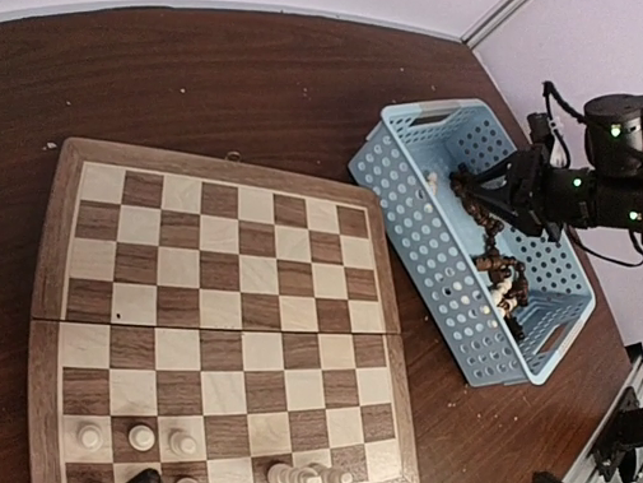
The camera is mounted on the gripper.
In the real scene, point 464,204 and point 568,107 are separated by 19 centimetres, point to point.
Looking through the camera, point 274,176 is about 37 centimetres away.
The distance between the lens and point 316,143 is 44 centimetres.
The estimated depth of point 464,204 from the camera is 52 centimetres.
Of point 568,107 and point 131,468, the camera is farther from point 568,107.
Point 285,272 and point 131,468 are 18 centimetres apart.
